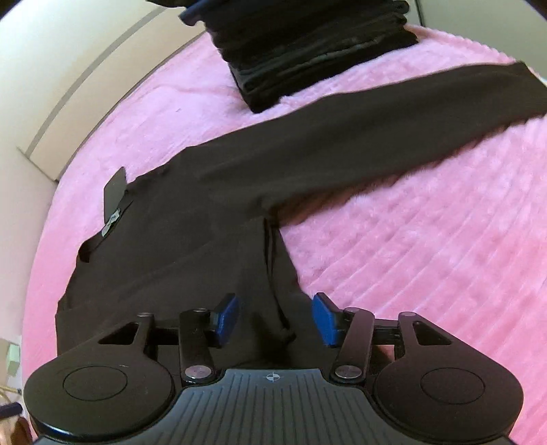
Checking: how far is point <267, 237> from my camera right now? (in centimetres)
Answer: 21.9 centimetres, roughly.
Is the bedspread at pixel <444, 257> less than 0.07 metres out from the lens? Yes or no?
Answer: No.
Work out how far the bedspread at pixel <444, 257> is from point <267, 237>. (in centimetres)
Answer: Roughly 14.9 centimetres.
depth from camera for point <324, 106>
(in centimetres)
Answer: Estimated at 26.4 centimetres.
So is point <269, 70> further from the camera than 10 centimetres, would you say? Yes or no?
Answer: Yes.
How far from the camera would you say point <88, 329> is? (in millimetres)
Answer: That's 269 millimetres.
